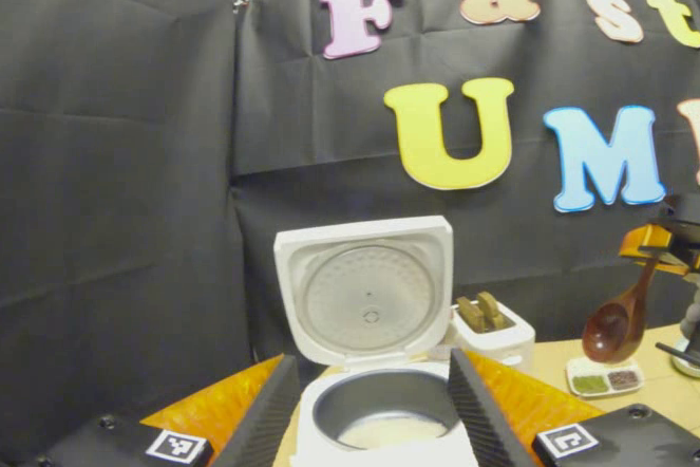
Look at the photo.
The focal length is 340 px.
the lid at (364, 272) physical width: 25.6 cm
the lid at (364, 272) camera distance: 47.8 cm
